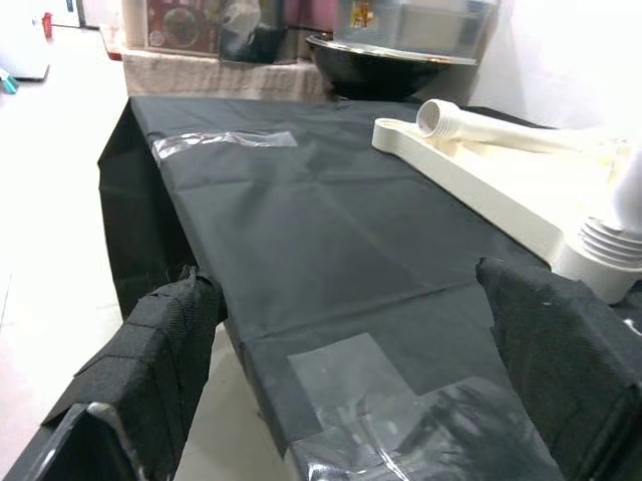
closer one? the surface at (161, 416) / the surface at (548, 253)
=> The surface at (161, 416).
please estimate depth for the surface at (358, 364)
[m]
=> About 0.215 m.
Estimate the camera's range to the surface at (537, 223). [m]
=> About 0.366 m.
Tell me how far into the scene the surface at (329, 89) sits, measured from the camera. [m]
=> About 1.025 m.
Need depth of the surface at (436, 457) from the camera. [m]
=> About 0.173 m.
